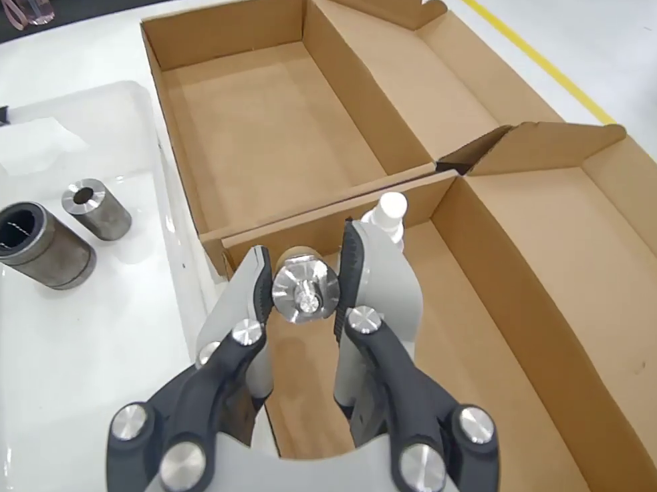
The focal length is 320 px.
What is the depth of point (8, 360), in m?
0.255
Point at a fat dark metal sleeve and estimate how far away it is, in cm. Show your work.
Pixel: (39, 245)
Opposite edges: (25, 274), (55, 218)
Size in the image = √((55 − 25)² + (274 − 218)²) = 64 px
Actual size ≈ 5.1 cm
Depth = focal length × actual size ÷ size in the image = 320 × 5.1 ÷ 64 = 25.5 cm
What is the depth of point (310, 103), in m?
0.399
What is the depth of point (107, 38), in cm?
45.6
